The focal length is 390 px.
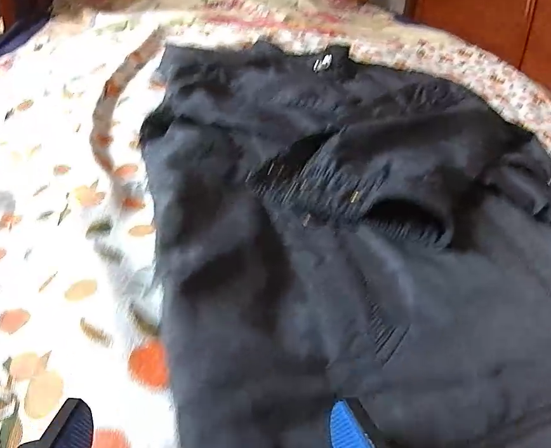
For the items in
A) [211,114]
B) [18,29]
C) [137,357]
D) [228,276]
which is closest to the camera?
[137,357]

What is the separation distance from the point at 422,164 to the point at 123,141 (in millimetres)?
250

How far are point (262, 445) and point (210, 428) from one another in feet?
0.057

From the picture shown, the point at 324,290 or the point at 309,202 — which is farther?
the point at 309,202

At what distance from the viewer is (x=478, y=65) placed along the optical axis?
845 millimetres

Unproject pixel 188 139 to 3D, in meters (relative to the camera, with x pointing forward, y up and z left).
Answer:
(0.298, 0.067, 0.065)

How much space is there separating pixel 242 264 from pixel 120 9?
1.313m

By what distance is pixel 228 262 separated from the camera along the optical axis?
0.188 meters

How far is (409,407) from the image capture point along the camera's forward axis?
0.424 ft

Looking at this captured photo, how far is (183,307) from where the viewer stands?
156 millimetres

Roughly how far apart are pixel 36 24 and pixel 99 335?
3.917 ft

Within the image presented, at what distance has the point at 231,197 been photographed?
0.838 ft

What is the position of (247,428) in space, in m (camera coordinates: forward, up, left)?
(0.111, -0.063, 0.007)

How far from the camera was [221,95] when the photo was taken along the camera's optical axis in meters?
0.394

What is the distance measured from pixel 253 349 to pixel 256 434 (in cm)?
4.0

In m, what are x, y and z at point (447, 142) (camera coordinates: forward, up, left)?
(0.346, 0.084, -0.164)

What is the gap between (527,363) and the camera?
144 mm

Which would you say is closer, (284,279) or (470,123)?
(284,279)

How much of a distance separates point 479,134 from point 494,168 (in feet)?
0.140

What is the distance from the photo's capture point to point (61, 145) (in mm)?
319

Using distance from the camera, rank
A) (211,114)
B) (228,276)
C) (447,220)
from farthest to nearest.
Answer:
1. (211,114)
2. (447,220)
3. (228,276)

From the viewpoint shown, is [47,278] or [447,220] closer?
[47,278]

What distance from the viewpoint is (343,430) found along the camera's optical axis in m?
0.095
